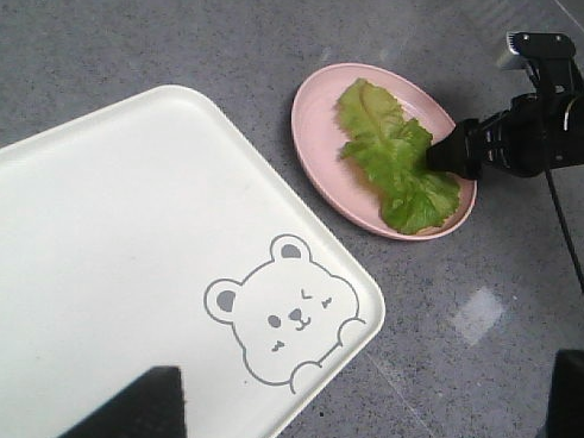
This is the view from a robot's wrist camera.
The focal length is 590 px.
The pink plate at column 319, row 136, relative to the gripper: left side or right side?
I'm going with left.
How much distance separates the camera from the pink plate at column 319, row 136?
That's 54 centimetres.
